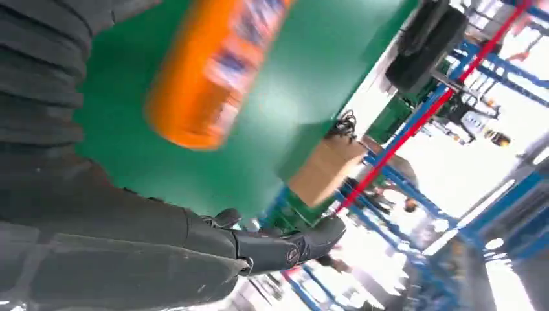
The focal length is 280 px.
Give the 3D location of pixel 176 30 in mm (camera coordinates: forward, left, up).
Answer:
(282, 99, 128)

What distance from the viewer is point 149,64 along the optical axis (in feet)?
0.941

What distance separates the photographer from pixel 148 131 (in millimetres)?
347

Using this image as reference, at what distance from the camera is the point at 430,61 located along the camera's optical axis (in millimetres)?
832

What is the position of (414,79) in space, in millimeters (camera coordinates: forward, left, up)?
(879, -440, 247)

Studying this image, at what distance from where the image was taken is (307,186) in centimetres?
92.2

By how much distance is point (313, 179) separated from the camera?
0.907m

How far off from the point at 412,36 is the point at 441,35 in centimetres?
14.7

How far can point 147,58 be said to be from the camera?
28.0cm

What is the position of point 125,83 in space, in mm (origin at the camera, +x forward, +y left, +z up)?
(282, 151, 75)

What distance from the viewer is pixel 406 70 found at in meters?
0.874

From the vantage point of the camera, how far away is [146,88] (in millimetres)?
304

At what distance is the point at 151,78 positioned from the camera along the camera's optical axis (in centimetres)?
29.8
